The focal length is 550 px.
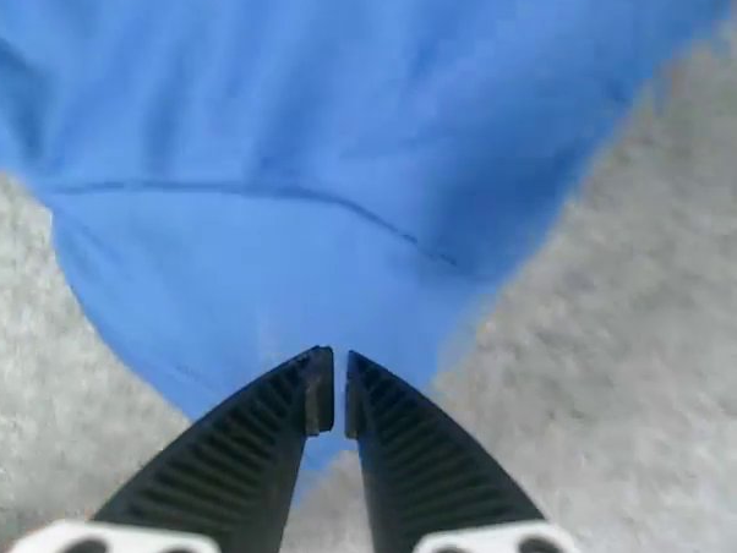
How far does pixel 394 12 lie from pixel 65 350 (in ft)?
0.528

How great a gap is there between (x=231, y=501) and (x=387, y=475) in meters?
0.025

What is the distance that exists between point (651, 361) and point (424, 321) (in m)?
0.082

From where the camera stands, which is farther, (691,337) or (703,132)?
(691,337)

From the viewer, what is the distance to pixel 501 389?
20.3 centimetres

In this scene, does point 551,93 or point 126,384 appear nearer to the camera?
point 551,93

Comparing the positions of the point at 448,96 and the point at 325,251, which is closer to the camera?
the point at 448,96

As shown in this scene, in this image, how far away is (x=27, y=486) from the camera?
0.230 metres

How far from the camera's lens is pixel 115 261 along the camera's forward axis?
18.5 centimetres

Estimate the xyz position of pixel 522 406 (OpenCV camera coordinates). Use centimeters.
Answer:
(5.7, 4.9, 20.6)

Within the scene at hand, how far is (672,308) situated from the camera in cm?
18.7

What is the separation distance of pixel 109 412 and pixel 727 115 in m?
0.233

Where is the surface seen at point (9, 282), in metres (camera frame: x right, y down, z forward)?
(-0.123, 0.002, 0.189)

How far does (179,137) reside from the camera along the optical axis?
168 mm

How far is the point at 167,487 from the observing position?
8.7 centimetres

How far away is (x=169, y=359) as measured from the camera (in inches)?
7.92

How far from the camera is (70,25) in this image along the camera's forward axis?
155 mm

